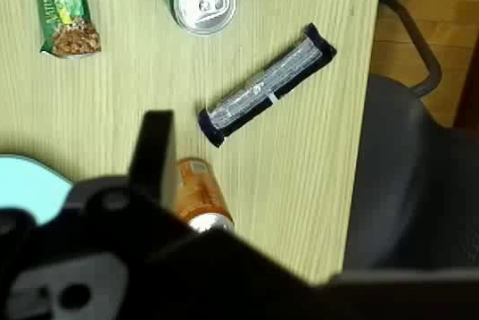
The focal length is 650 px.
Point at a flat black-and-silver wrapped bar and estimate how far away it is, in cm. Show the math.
Position in the image: (268, 87)
Edge pixels: (205, 134), (324, 39)
Size in pixels = √((324 − 205)² + (134 − 39)²) = 152 px
Actual size ≈ 15.8 cm
Distance from the camera = focal length × actual size / size in pixels = 650 × 15.8 / 152 = 67.6 cm
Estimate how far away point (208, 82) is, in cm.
67.5
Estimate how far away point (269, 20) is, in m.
0.66
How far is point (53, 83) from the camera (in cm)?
63.9
